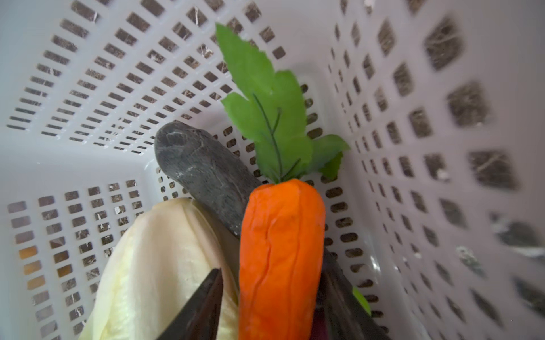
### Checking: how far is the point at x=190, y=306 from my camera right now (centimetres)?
6.9 centimetres

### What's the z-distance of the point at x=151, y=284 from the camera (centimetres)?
9.8 centimetres

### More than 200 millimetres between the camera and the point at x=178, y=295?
Nope

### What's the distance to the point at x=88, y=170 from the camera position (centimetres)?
16.4 centimetres

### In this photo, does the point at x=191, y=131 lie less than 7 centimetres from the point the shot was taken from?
Nope

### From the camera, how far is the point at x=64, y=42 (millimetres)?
82 millimetres

